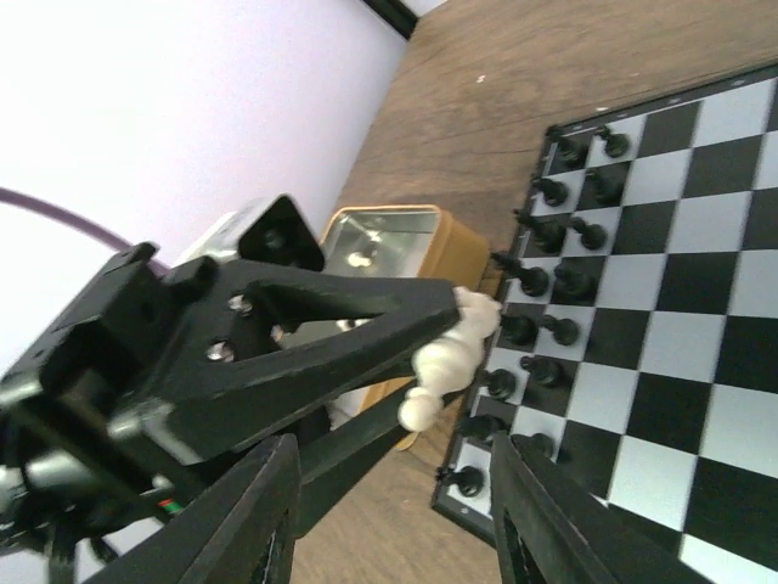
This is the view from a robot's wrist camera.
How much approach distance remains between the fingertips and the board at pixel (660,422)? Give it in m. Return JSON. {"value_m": 0.098}
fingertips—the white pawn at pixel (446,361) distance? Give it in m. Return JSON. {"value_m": 0.034}
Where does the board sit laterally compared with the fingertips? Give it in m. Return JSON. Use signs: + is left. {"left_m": -0.122}
